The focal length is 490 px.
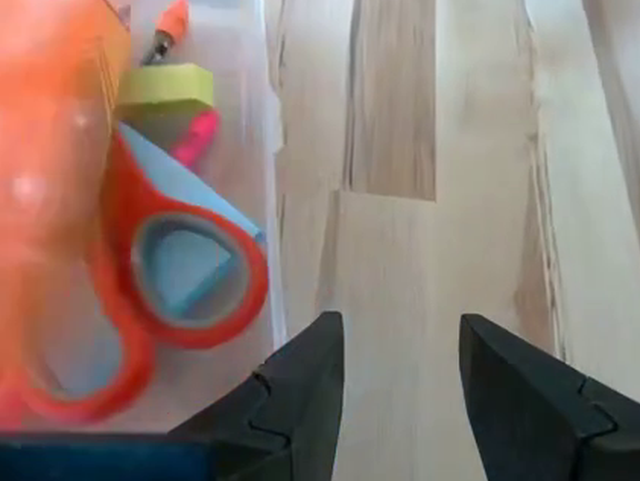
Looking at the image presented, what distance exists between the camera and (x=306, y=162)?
21.2 cm

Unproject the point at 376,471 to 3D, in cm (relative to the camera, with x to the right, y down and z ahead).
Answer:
(1.8, 7.3, 15.2)

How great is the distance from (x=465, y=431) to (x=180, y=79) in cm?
15.4

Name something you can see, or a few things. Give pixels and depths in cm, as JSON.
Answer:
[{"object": "orange-tipped stick", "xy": [167, 22], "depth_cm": 22.0}]

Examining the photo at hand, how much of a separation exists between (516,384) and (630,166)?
193 millimetres

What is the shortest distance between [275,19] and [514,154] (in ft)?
0.45

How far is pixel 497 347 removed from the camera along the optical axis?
0.08 metres

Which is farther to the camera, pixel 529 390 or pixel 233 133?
pixel 233 133

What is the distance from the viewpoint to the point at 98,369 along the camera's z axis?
5.21 inches

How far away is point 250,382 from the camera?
7.3 cm

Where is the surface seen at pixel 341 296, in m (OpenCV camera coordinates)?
(0.008, 0.021, 0.182)

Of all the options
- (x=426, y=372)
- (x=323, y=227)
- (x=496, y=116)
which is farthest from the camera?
(x=496, y=116)

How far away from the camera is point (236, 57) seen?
223 mm

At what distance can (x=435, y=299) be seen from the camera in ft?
0.60

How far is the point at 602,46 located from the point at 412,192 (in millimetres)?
156

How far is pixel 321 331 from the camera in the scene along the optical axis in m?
0.09

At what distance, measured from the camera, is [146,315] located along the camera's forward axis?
138mm

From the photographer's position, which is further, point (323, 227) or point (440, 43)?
point (440, 43)
